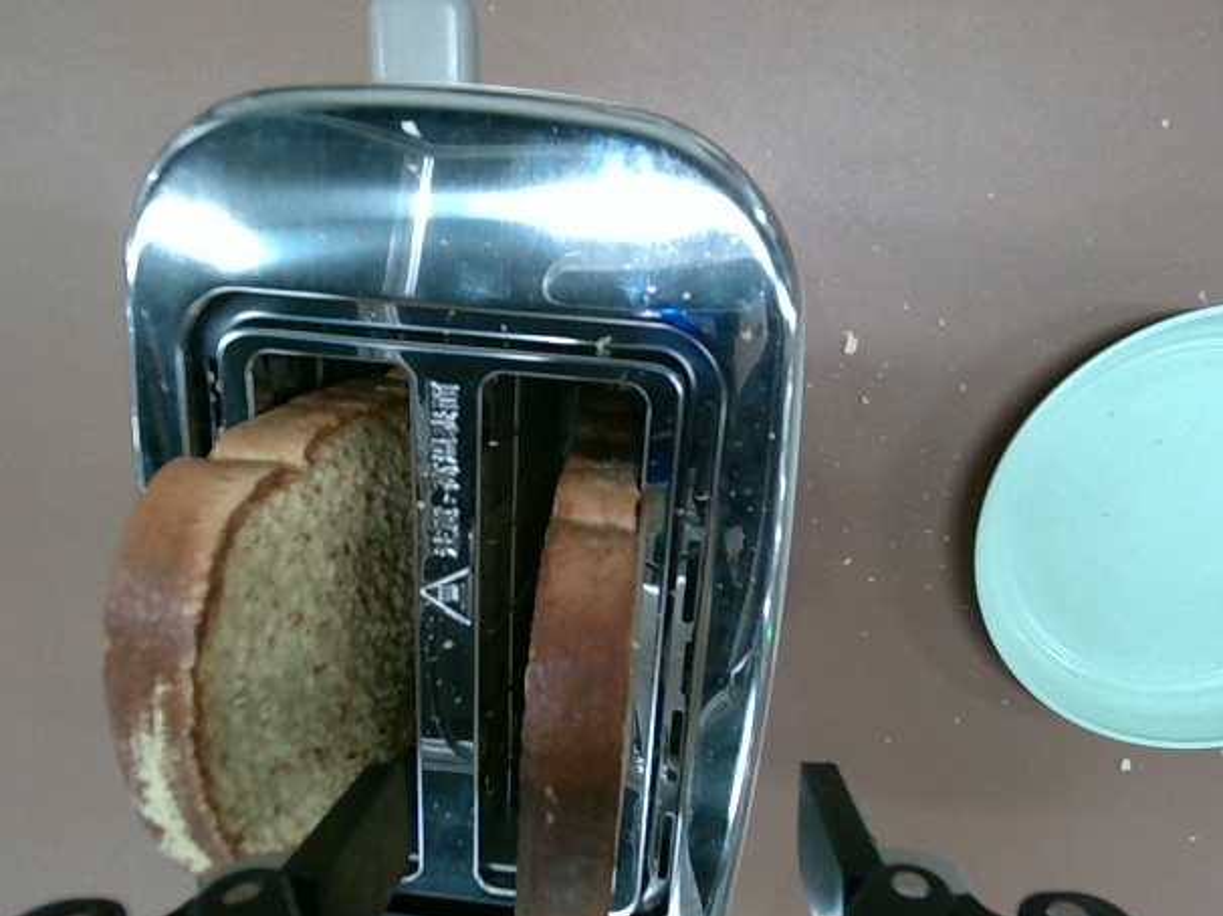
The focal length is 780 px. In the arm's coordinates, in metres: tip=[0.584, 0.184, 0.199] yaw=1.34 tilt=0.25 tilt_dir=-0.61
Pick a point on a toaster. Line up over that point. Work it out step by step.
Toaster: pixel (517, 251)
Going straight down, the gripper lands at: (603, 787)
Offset right in the picture: about -0.017 m
Offset up in the picture: about 0.108 m
Picture right, in the arm's axes = (cos(yaw), sin(yaw)) = (cos(1.34), sin(1.34)) = (0.229, 0.973)
Picture up, in the arm's axes = (-sin(yaw), cos(yaw)) = (-0.973, 0.229)
Move = offset right * picture right + offset up * picture up = -0.017 * (0.229, 0.973) + 0.108 * (-0.973, 0.229) = (-0.109, 0.008) m
Target = tip + move = (0.584, 0.184) + (-0.109, 0.008) = (0.475, 0.192) m
Distance to move = sqrt((-0.109)^2 + 0.008^2) = 0.109 m
Lined up to begin with (within 0.02 m)? 0.109 >= 0.02, so no
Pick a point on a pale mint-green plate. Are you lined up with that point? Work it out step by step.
Pale mint-green plate: pixel (1133, 555)
Going straight down, the gripper lands at: (603, 787)
Offset right in the picture: about 0.208 m
Offset up in the picture: about -0.031 m (measured in the arm's xy plane; from this camera angle, the point appears above the landing spot)
Picture right, in the arm's axes = (cos(yaw), sin(yaw)) = (cos(1.34), sin(1.34)) = (0.229, 0.973)
Picture up, in the arm's axes = (-sin(yaw), cos(yaw)) = (-0.973, 0.229)
Move = offset right * picture right + offset up * picture up = 0.208 * (0.229, 0.973) + (-0.031) * (-0.973, 0.229) = (0.078, 0.195) m
Target = tip + move = (0.584, 0.184) + (0.078, 0.195) = (0.662, 0.379) m
Distance to move = sqrt(0.078^2 + 0.195^2) = 0.210 m
Lined up (within 0.02 m)? 0.210 >= 0.02, so no
